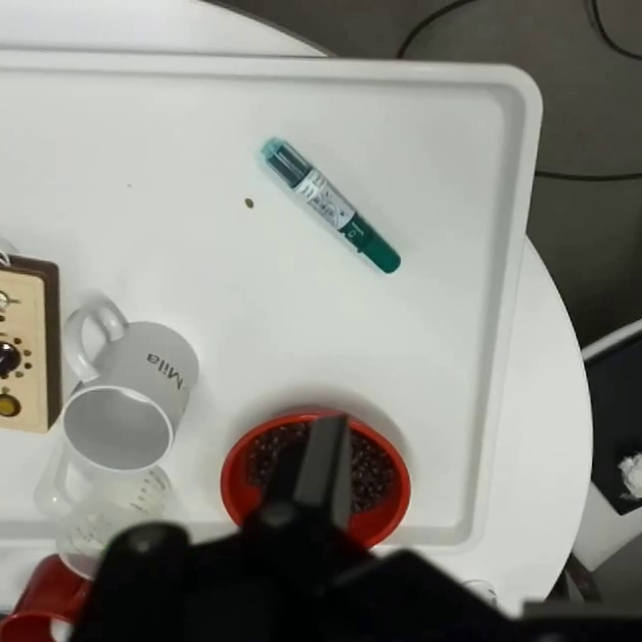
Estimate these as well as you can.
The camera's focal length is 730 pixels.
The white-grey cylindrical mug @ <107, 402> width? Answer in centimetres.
8.3

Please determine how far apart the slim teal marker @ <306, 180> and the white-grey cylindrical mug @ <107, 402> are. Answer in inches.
9.4

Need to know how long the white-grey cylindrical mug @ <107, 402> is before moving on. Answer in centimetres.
11.8

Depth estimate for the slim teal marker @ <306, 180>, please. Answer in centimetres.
52.5

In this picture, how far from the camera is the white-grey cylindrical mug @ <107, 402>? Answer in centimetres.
58.2

